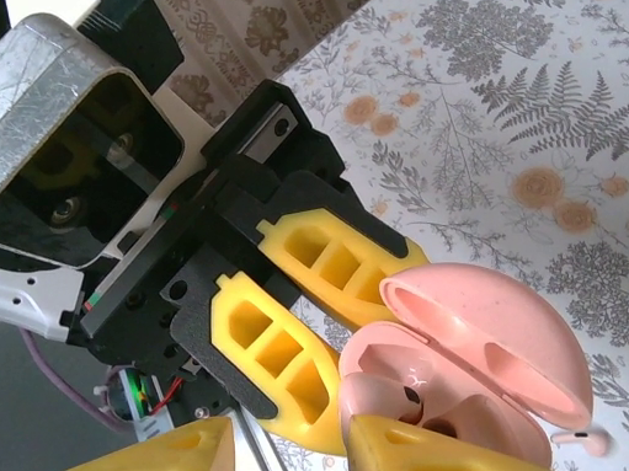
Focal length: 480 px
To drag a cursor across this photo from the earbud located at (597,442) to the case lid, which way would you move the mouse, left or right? Left.
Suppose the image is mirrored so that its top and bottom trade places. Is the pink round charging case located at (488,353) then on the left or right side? Right.
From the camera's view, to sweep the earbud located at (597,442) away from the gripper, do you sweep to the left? No.
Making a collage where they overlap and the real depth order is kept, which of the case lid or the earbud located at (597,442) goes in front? The case lid.
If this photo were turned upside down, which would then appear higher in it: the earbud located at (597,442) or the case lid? The earbud.
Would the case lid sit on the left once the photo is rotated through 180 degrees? Yes.
